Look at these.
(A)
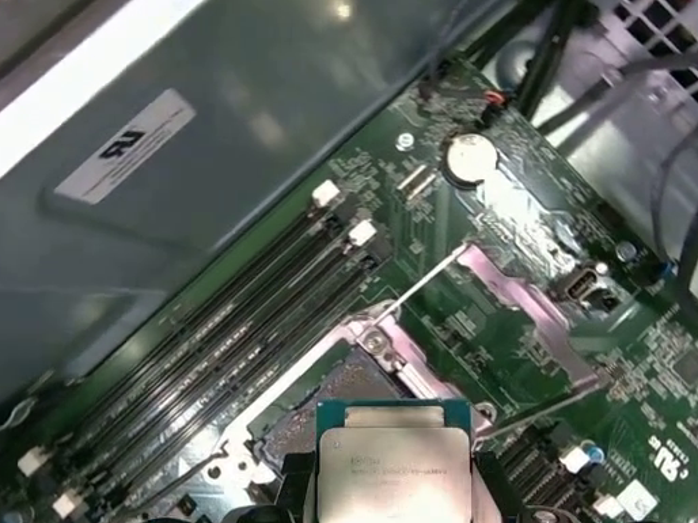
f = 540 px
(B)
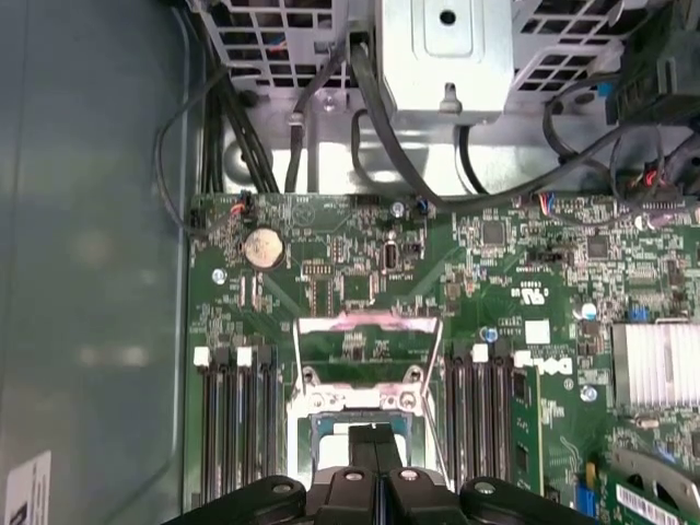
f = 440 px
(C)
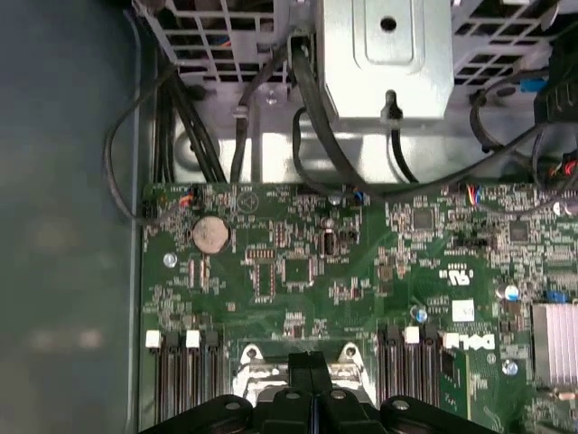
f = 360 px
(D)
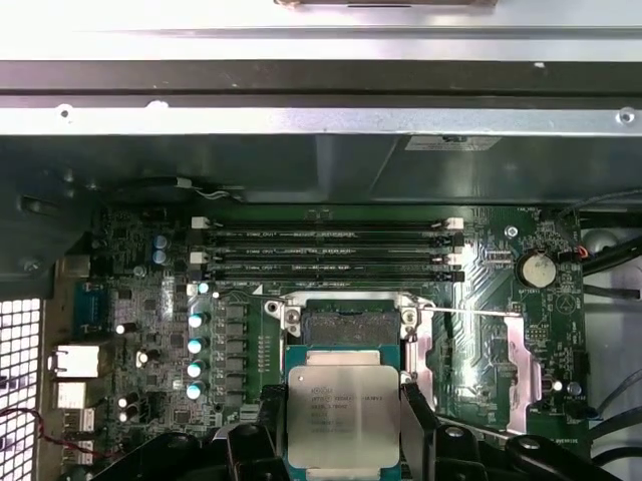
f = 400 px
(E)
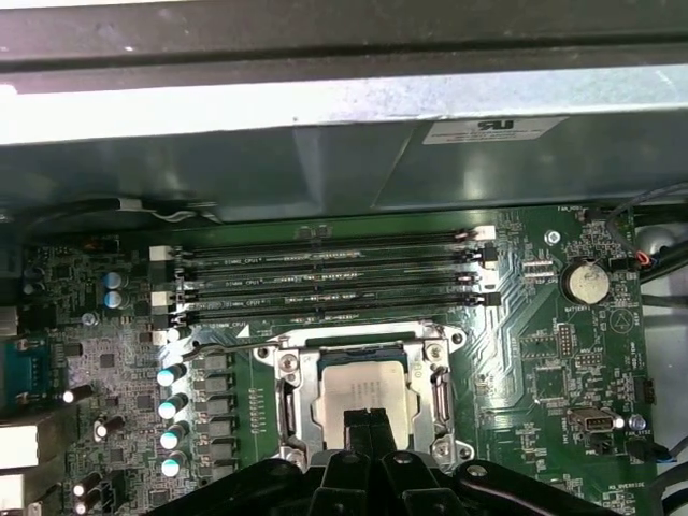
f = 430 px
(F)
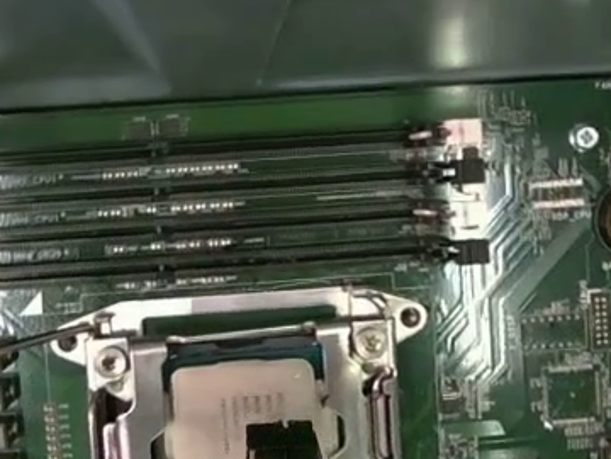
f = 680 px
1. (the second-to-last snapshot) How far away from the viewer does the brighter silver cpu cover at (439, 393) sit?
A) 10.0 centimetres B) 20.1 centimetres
B) 20.1 centimetres
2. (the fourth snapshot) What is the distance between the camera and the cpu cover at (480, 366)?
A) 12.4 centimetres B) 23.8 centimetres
B) 23.8 centimetres
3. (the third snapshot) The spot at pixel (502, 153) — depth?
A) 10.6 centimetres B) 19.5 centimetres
B) 19.5 centimetres
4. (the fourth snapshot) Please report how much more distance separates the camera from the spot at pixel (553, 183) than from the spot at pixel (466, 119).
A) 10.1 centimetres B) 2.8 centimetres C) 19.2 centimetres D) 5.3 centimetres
A) 10.1 centimetres
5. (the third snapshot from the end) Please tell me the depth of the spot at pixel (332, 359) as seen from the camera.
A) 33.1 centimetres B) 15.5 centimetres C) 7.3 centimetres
B) 15.5 centimetres
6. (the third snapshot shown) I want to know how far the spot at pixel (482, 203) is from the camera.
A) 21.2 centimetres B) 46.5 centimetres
A) 21.2 centimetres
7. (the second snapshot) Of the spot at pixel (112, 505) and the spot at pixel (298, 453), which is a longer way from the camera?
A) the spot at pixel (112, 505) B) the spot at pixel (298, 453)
B) the spot at pixel (298, 453)
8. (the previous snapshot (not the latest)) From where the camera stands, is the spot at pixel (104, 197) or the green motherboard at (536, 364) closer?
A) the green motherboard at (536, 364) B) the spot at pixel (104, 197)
B) the spot at pixel (104, 197)
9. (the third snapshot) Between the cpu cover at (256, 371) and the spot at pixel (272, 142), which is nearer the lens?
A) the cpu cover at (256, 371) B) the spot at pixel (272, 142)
A) the cpu cover at (256, 371)
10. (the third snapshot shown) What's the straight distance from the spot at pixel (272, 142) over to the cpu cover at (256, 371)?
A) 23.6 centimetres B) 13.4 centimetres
B) 13.4 centimetres
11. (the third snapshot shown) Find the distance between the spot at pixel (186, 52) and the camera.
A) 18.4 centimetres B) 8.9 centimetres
A) 18.4 centimetres
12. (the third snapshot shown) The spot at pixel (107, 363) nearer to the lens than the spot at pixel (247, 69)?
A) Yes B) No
A) Yes
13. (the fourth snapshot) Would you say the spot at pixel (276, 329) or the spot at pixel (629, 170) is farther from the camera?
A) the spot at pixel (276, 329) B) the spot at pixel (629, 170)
A) the spot at pixel (276, 329)
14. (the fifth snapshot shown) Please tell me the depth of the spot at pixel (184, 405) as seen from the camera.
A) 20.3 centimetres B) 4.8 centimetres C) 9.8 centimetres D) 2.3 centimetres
A) 20.3 centimetres
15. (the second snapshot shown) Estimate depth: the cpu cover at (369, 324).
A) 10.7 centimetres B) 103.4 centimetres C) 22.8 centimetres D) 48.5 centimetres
C) 22.8 centimetres
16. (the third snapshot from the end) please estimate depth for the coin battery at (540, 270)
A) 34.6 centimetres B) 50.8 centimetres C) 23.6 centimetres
C) 23.6 centimetres
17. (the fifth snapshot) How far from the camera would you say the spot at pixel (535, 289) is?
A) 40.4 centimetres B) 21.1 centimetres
B) 21.1 centimetres
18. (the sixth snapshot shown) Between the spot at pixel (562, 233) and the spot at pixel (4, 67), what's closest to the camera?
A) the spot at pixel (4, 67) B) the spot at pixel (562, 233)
A) the spot at pixel (4, 67)
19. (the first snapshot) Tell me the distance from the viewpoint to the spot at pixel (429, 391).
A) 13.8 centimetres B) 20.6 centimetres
B) 20.6 centimetres
